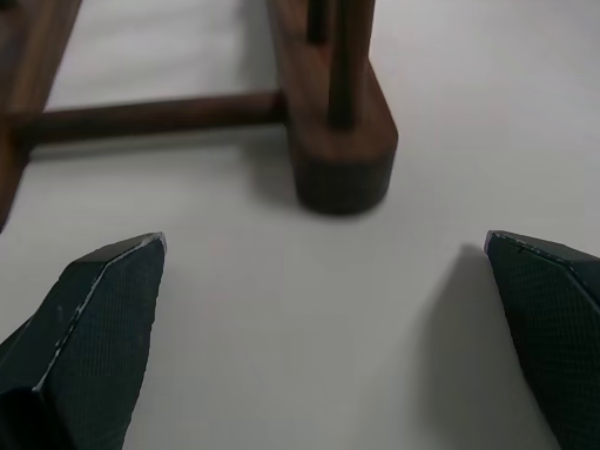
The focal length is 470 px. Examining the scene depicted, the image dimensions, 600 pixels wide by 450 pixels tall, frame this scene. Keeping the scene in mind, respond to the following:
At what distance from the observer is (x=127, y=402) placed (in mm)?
79

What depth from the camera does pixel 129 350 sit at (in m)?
0.081

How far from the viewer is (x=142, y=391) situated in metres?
0.084

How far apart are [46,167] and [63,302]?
0.221 ft

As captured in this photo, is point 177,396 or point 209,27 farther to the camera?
point 209,27

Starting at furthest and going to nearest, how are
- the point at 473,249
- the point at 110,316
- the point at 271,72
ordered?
1. the point at 271,72
2. the point at 473,249
3. the point at 110,316

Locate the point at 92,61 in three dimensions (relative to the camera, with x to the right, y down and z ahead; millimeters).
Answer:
(-73, -57, 156)

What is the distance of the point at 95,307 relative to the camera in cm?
7.1

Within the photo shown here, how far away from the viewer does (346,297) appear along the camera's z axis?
3.92 inches

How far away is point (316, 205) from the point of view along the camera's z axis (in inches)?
4.50

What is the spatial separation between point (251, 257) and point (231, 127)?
0.044m

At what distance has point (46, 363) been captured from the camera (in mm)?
59

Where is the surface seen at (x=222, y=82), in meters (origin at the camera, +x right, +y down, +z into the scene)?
(-0.025, -0.046, 0.146)

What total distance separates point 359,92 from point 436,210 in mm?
34

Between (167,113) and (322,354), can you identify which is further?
(167,113)

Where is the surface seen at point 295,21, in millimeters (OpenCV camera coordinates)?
(-1, -62, 138)

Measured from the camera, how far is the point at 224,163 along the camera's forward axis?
123 mm

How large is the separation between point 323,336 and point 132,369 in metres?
0.037

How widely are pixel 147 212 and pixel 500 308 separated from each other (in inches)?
3.30

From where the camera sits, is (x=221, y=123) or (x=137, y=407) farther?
(x=221, y=123)

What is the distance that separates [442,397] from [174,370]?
0.165 ft

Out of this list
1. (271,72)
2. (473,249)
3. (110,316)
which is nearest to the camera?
(110,316)

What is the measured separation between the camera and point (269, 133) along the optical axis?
0.130 meters
